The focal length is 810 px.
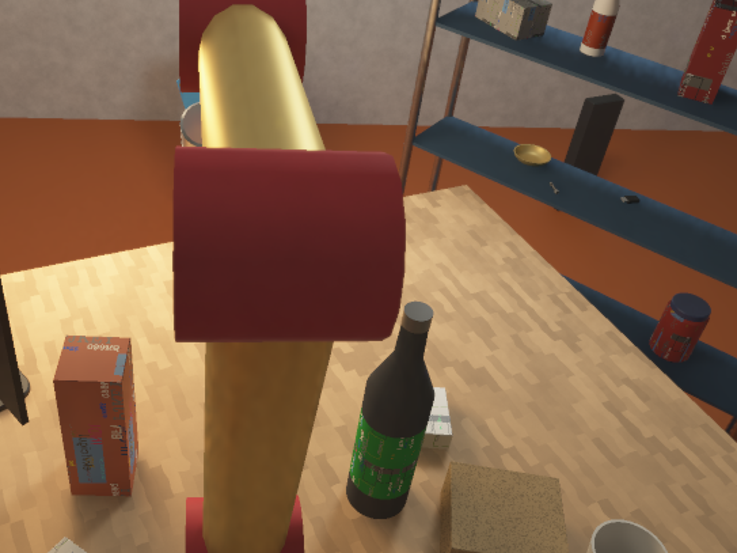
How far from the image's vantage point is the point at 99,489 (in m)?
0.933

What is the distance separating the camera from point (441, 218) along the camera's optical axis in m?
1.496

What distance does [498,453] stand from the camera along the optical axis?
1.081 meters

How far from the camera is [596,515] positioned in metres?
1.026

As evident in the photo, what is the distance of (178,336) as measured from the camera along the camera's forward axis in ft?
1.240

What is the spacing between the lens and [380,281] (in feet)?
1.227

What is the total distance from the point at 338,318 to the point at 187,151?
0.106 meters

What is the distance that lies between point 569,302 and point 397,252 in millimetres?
1031

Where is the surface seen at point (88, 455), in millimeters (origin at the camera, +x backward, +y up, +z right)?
(-893, -202, -315)

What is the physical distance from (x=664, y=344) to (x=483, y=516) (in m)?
0.997

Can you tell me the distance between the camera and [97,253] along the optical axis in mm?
2687

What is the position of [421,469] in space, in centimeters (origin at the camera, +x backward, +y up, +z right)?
(-104.2, -24.7, 6.7)

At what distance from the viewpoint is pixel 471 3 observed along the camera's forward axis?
1.771 meters

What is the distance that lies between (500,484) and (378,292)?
64.5 centimetres

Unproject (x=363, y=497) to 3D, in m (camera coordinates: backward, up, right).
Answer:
(-0.958, -0.261, -0.007)

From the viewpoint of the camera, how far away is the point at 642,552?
2.942 feet
